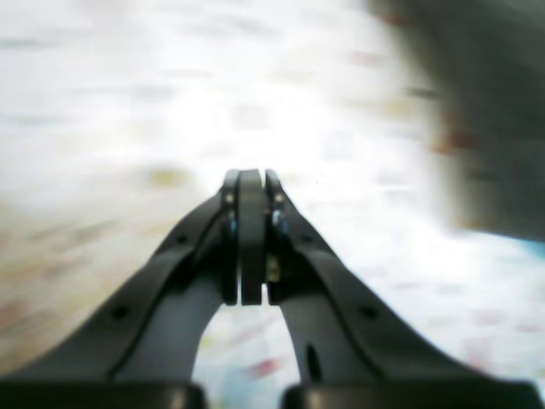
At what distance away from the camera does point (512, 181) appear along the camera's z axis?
0.157 metres

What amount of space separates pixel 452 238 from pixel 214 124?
0.411ft

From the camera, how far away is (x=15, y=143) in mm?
145

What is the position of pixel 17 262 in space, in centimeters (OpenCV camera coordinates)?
(-12.7, 2.9, 14.7)

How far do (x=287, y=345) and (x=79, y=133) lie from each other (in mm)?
144

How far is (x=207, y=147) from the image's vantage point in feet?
0.492

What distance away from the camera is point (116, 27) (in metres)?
0.145

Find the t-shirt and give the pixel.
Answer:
(527, 113)

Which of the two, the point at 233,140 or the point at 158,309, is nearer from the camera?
the point at 158,309

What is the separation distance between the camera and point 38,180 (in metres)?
0.146

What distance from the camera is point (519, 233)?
0.157 m

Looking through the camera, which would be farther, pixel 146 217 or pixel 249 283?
pixel 146 217

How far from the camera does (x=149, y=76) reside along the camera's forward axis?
0.147 metres

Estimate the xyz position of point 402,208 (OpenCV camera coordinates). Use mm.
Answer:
(61, 2, 155)

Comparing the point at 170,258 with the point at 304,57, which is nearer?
the point at 170,258

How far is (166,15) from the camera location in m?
0.146

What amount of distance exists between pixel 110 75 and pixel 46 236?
0.277ft

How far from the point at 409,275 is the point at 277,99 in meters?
0.105
